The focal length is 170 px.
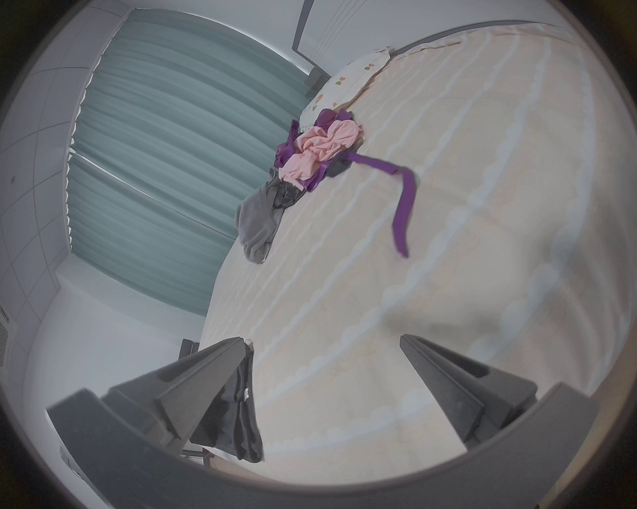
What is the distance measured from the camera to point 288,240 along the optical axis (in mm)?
384

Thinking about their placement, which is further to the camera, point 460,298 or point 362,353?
point 362,353

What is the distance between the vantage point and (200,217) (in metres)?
1.529

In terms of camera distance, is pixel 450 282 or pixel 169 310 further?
pixel 169 310

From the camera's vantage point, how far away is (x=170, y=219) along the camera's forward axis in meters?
1.435

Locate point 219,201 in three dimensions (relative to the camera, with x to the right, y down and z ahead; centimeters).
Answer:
(-95.8, -52.0, 149.3)

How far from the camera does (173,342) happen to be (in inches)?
72.40

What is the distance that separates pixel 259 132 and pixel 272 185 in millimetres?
1158

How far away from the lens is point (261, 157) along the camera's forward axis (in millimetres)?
1364

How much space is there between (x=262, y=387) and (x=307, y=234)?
0.277m

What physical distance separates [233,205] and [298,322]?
1650 millimetres

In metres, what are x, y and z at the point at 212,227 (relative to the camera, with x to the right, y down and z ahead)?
(-1.114, -0.283, 1.626)

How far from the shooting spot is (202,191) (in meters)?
1.385

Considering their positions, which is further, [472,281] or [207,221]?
[207,221]

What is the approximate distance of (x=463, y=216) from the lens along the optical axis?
0.367 ft

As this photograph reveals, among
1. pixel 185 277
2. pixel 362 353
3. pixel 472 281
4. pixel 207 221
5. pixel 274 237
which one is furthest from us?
pixel 185 277

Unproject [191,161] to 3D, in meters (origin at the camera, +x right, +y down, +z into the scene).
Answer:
(-1.127, -0.828, 1.200)

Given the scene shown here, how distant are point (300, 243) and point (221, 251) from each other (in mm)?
1828

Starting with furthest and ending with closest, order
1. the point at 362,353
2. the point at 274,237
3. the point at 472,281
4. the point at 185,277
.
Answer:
the point at 185,277 > the point at 274,237 > the point at 362,353 > the point at 472,281

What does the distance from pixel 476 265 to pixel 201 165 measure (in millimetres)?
1821

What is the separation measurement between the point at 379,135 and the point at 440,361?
0.334 metres

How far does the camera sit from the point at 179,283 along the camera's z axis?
191.8cm

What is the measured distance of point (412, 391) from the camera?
91 millimetres
